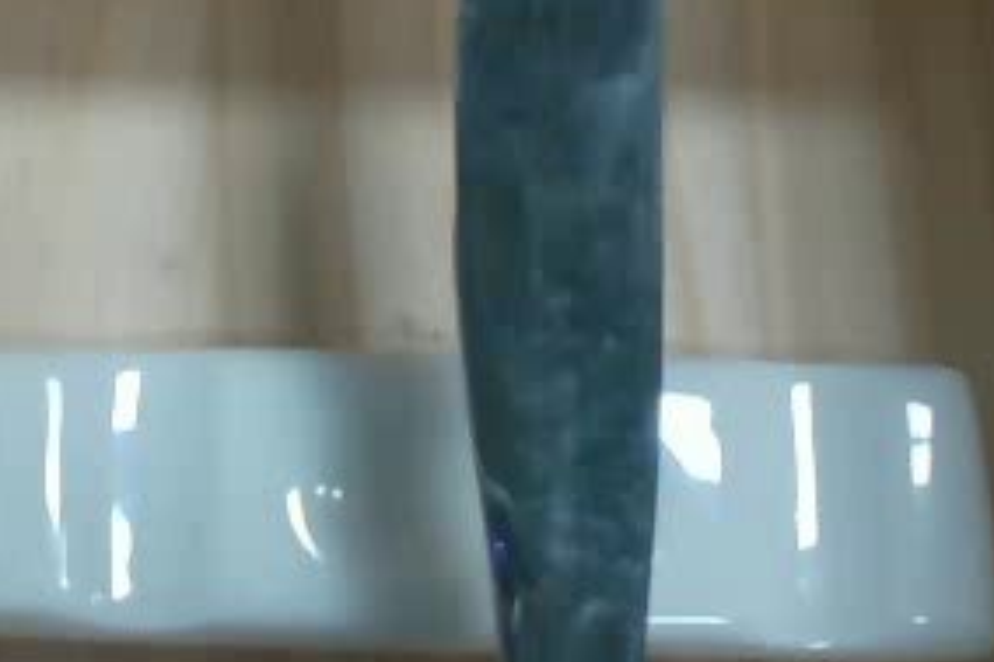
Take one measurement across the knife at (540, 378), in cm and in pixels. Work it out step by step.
Physical size ≈ 1.6 cm
Opposite edges: (468, 378), (661, 380)
Size in pixels = √((661 - 468)² + (380 - 378)²) = 193 px
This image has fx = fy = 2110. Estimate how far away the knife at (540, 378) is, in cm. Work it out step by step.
Distance = focal length · physical size / size in pixels = 2110 · 1.6 / 193 = 17.5 cm
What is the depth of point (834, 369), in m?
0.238
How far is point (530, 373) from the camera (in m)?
0.175
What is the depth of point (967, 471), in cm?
23.5
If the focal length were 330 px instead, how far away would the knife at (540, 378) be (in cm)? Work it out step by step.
Distance = focal length · physical size / size in pixels = 330 · 1.6 / 193 = 2.7 cm
